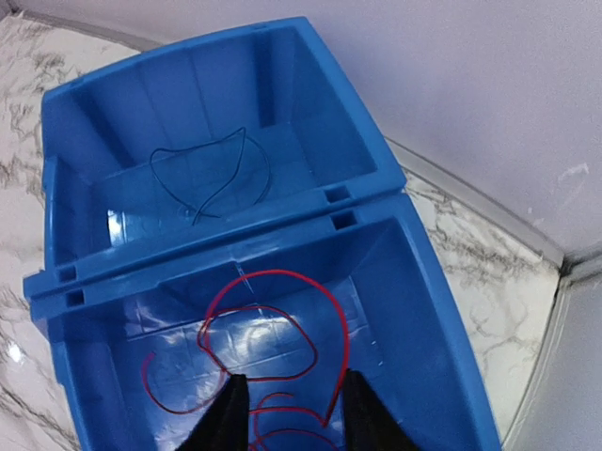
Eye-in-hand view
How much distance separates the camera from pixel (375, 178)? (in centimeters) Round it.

approximately 15 centimeters

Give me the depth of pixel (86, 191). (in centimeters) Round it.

approximately 26 centimeters

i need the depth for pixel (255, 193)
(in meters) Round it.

approximately 0.27 meters

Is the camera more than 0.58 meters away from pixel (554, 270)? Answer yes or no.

no

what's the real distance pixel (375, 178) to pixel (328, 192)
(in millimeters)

approximately 25 millimeters

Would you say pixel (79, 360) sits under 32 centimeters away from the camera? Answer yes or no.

yes

